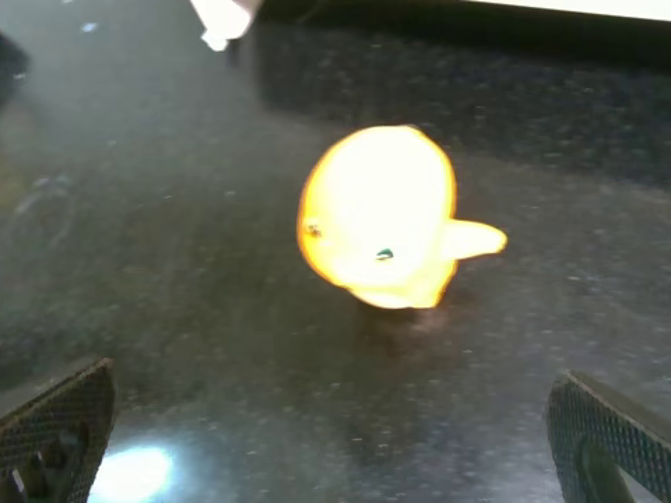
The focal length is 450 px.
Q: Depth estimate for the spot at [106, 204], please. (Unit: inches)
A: Roughly 14.6in
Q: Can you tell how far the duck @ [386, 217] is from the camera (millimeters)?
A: Roughly 184mm
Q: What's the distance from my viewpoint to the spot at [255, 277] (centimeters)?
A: Roughly 31.6cm
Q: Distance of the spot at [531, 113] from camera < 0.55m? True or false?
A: True
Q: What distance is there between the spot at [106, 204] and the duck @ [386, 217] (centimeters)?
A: Roughly 28.4cm
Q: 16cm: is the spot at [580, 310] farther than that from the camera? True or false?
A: True
